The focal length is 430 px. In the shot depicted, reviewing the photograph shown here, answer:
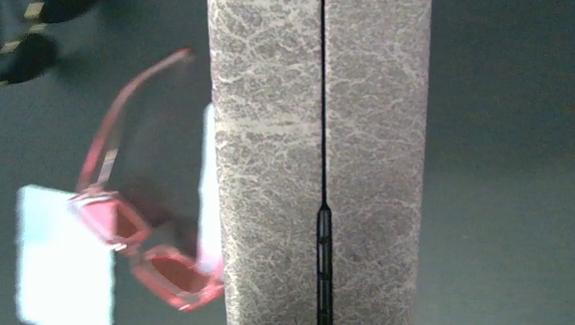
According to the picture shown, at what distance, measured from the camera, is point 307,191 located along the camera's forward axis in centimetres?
7.4

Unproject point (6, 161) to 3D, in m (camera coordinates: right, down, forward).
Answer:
(-0.292, -0.002, 0.467)

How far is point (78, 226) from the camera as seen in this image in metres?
0.413

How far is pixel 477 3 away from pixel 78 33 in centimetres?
34.4

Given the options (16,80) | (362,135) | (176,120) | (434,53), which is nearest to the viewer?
(362,135)

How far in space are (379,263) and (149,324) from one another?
34.7 centimetres

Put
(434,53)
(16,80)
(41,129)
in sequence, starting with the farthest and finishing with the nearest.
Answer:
1. (41,129)
2. (16,80)
3. (434,53)

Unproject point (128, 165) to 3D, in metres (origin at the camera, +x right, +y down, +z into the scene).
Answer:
(-0.135, 0.003, 0.378)

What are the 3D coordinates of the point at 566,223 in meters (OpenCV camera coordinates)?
(0.147, 0.032, 0.219)

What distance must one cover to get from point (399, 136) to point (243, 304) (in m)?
0.042

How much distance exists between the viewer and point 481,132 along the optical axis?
9.32 inches

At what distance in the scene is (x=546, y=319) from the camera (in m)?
0.227

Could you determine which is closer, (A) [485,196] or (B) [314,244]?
(B) [314,244]

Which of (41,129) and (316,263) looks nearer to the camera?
(316,263)

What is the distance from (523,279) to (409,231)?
0.197 meters

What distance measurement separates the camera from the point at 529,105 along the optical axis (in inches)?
8.82

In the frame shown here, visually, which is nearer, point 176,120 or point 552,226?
point 552,226

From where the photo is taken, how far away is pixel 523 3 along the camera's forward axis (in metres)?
0.222

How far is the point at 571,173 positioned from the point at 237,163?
21.2 centimetres

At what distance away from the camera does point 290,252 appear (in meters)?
0.077

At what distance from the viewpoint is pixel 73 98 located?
1.342 ft

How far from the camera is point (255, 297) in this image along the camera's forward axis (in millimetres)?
80

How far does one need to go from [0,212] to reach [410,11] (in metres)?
0.527
